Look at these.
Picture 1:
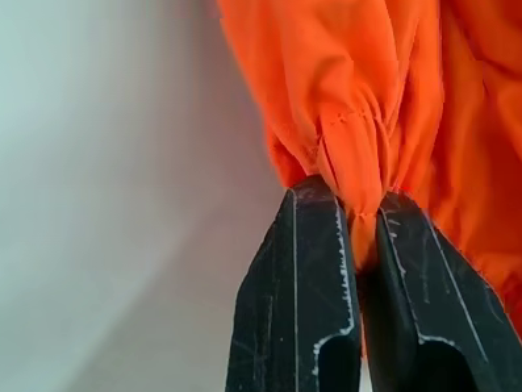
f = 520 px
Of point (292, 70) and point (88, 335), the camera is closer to point (292, 70).
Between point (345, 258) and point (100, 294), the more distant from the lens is point (100, 294).
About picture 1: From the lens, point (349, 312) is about 6 cm away.
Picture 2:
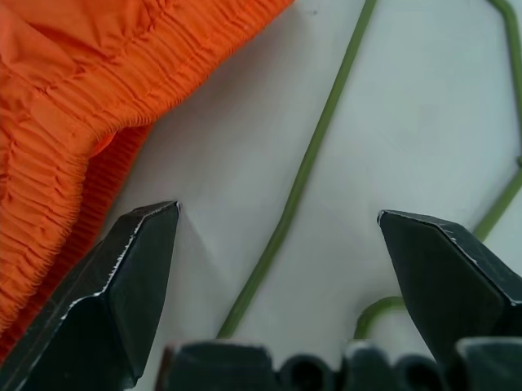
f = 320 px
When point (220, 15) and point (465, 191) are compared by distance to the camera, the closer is point (220, 15).
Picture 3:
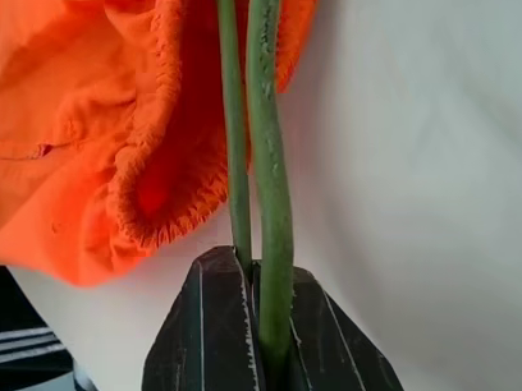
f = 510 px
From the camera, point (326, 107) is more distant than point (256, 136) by 5 cm.
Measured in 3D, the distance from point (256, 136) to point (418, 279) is 6 cm.
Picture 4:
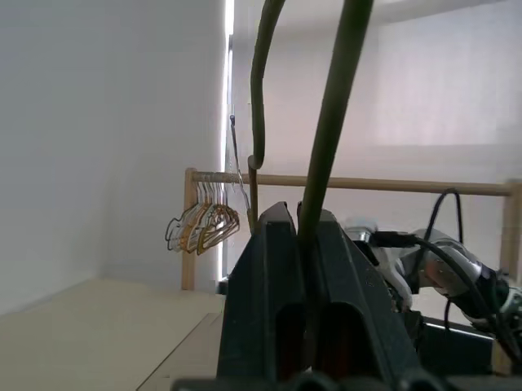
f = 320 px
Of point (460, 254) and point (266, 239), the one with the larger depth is point (460, 254).
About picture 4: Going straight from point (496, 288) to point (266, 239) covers 41 cm.
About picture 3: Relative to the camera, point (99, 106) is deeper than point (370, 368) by 10 cm.
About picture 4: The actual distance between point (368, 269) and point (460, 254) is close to 36 cm.
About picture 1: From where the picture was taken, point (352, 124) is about 9 cm away.
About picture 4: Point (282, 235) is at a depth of 7 cm.
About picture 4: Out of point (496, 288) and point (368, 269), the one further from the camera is point (496, 288).
